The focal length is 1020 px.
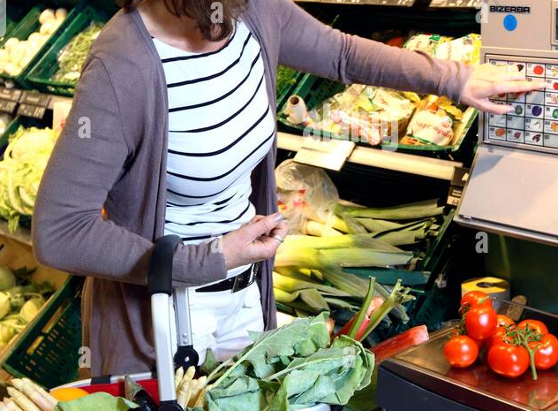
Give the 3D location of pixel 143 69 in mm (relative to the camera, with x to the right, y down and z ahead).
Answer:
(-252, -254, 1928)

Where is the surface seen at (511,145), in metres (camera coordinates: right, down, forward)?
(0.53, -0.14, 2.29)

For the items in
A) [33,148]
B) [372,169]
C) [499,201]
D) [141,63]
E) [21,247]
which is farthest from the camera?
[21,247]

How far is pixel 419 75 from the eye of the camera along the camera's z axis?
2.34m

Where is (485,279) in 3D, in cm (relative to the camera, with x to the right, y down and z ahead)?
(56, 20, 276)

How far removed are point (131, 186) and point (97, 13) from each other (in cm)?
305

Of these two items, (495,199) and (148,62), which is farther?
(495,199)

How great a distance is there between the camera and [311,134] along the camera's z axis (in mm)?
3235

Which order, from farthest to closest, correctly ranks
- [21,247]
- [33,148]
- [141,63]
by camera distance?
1. [21,247]
2. [33,148]
3. [141,63]

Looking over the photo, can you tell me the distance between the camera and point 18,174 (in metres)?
4.25

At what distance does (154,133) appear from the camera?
1970 mm

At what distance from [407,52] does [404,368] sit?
73 cm

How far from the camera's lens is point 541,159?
223cm

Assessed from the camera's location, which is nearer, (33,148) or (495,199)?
(495,199)

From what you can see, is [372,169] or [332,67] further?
[372,169]

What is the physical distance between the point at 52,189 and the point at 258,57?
542 millimetres

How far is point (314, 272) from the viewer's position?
10.6 ft

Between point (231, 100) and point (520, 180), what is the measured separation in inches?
26.7

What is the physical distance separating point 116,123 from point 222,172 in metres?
0.28

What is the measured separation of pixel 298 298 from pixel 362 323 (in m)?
0.65

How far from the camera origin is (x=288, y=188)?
3.46 metres

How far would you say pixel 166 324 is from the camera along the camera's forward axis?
1.68 m

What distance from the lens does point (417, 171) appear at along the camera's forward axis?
2836 mm
